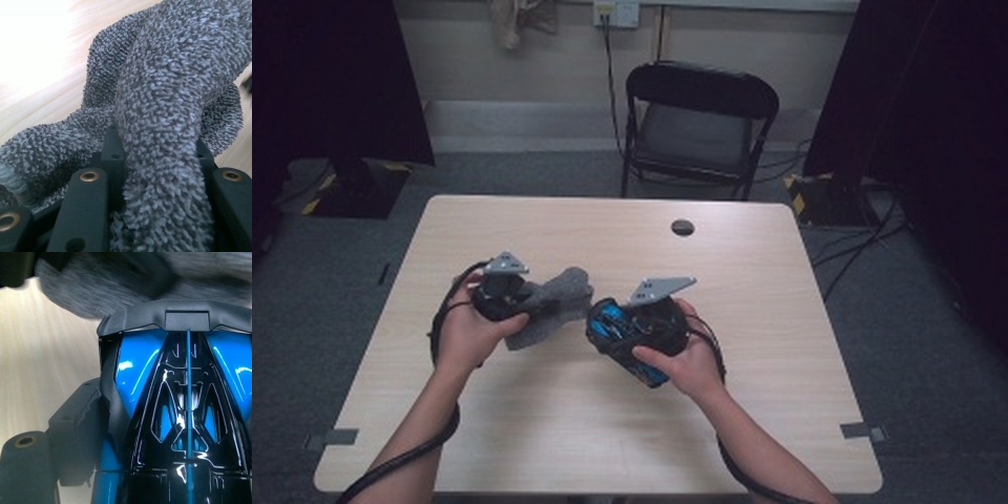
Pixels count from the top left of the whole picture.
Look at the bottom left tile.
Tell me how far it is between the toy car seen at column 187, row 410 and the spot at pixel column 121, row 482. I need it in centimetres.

~3.1 centimetres

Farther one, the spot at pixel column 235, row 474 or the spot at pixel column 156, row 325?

Probably the spot at pixel column 156, row 325.

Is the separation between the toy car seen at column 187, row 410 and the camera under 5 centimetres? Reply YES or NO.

NO

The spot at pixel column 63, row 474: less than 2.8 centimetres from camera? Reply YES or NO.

NO

